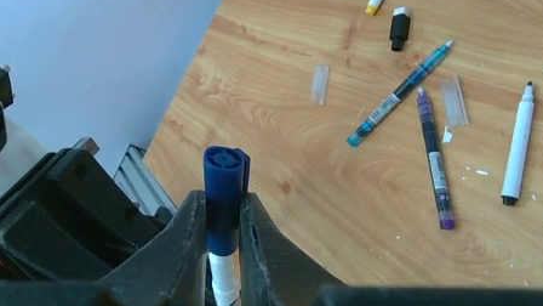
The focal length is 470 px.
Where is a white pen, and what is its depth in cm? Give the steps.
Position in the image: (515, 166)
Edges: (508, 204), (530, 82)
Apparent span = sqrt((530 - 508)^2 + (204 - 82)^2) = 124 px
Real span: about 8.5 cm
Distance = focal length * real span / apparent span = 470 * 8.5 / 124 = 32.2 cm
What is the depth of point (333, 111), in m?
0.468
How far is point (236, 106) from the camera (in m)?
0.612
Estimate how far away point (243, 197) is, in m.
0.137
